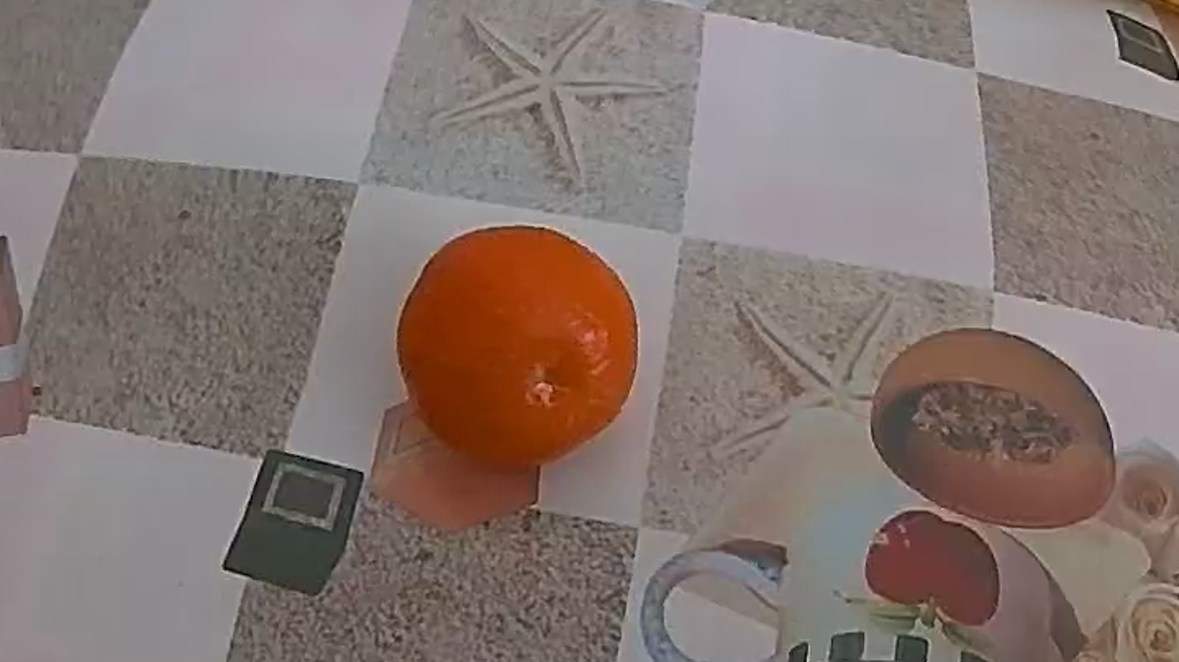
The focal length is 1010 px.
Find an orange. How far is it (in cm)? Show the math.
Position in the image: (518, 341)
Edges: (517, 226), (517, 467)
Span in pixels = 467 - 226 = 241 px
Real span ≈ 4.0 cm
Depth = focal length * real span / span in pixels = 1010 * 4.0 / 241 = 16.8 cm
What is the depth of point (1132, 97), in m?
0.20
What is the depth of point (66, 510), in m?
0.19
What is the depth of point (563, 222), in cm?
19.9
